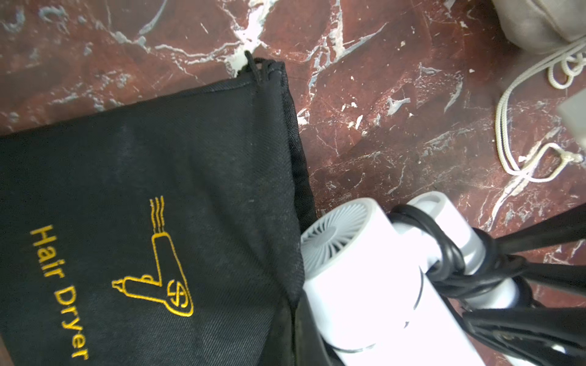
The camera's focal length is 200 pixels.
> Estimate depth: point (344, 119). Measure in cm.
18.1 centimeters
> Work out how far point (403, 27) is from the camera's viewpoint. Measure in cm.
18.4 centimeters
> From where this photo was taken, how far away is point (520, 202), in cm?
21.3 centimeters
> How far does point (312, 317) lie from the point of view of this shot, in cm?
7.6 centimeters
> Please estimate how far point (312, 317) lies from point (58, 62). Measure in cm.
23.0 centimeters
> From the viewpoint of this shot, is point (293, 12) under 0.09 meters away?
nope
